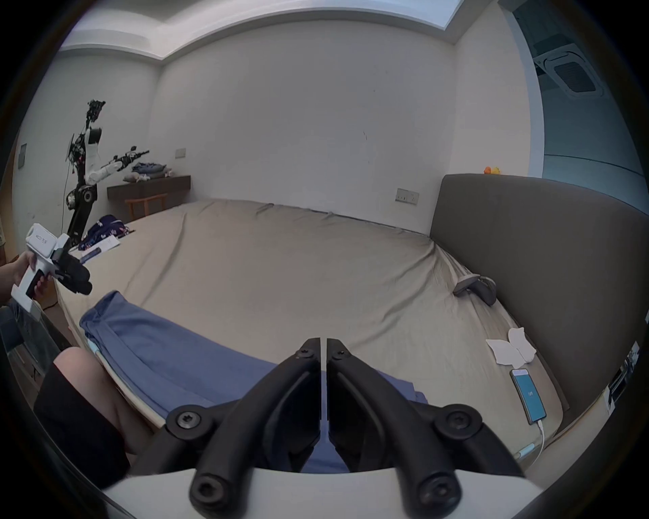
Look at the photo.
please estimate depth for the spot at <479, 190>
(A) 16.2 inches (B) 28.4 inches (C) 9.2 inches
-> B
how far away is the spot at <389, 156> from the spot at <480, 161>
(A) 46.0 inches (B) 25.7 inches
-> B
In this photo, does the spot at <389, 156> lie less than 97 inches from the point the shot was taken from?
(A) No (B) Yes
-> B
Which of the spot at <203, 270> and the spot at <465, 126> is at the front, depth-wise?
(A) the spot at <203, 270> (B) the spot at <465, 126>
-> A
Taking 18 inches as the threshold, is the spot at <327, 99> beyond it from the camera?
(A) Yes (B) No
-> A
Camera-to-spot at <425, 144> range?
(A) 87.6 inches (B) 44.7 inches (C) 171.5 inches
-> B
